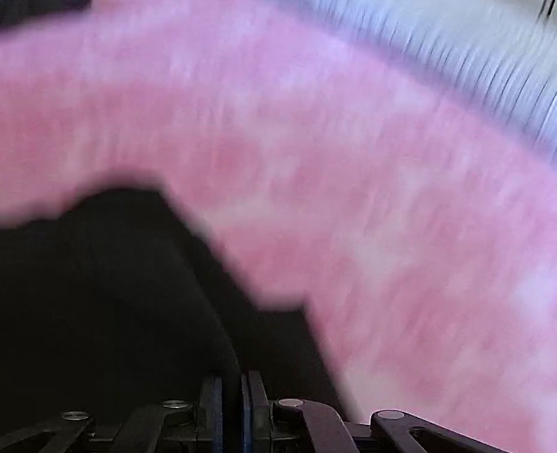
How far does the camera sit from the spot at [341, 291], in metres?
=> About 0.265m
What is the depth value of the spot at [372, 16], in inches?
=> About 24.1in
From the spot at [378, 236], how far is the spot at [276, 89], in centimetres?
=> About 20.4cm
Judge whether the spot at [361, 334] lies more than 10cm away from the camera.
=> Yes
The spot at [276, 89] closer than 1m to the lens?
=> Yes
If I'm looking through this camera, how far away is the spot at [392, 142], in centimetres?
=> About 41.2cm
